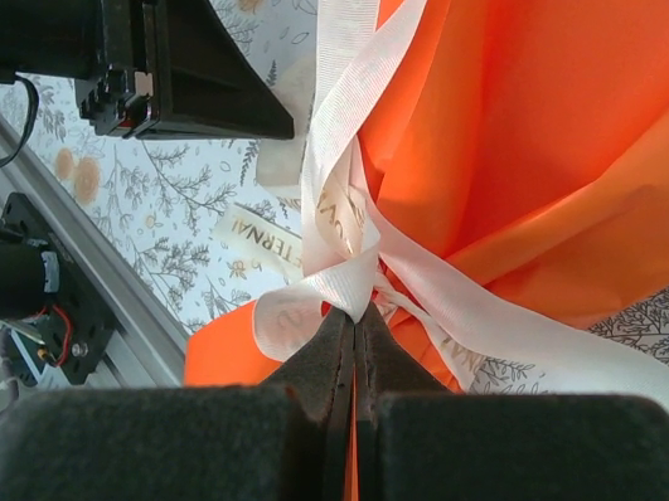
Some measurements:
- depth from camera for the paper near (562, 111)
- Around 165 mm.
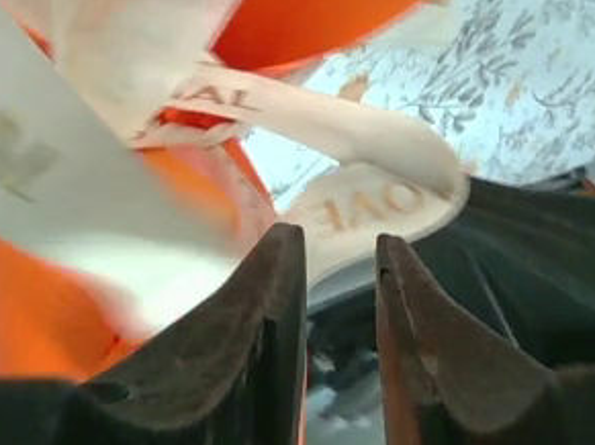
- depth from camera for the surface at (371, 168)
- Around 183 mm.
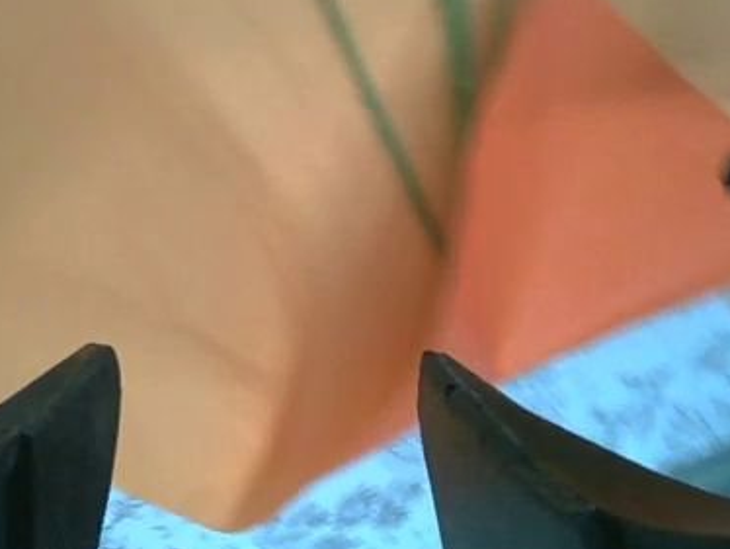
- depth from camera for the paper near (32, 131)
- Around 292 mm.
